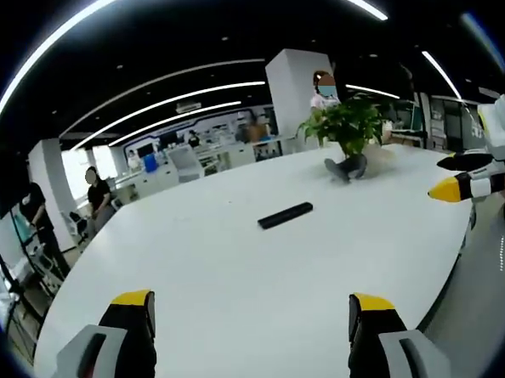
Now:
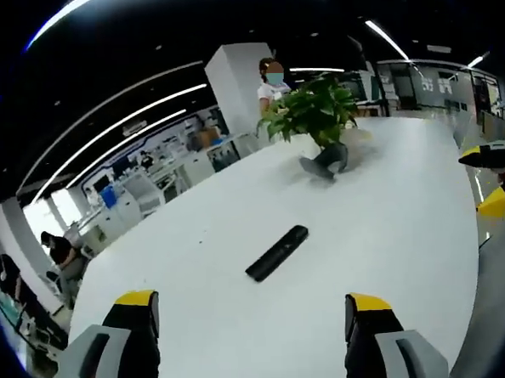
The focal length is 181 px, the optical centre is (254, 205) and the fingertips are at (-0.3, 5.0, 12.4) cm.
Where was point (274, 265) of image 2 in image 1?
[280, 221]
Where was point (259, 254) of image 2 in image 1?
[272, 213]
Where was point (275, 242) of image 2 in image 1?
[286, 208]
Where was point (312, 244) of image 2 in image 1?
[314, 216]
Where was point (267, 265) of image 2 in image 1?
[274, 220]
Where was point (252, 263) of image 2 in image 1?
[264, 217]
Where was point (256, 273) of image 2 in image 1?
[265, 223]
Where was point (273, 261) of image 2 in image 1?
[280, 219]
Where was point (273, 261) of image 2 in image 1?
[280, 219]
